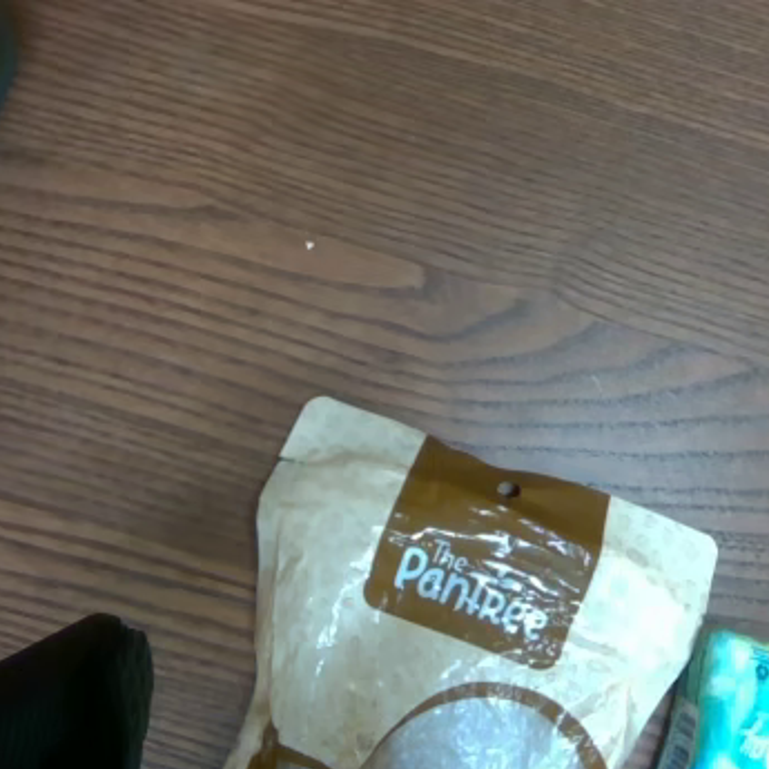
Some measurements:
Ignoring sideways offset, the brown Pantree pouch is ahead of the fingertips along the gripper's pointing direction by 0.106 m.
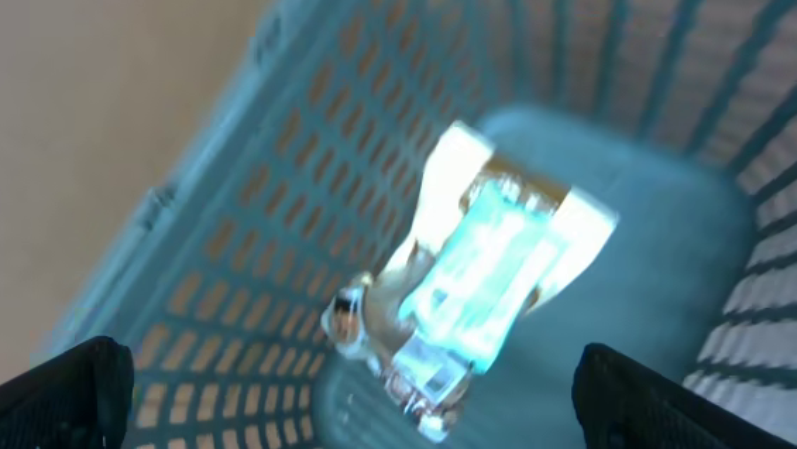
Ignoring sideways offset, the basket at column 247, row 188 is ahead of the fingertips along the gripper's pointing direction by 0.164 m.
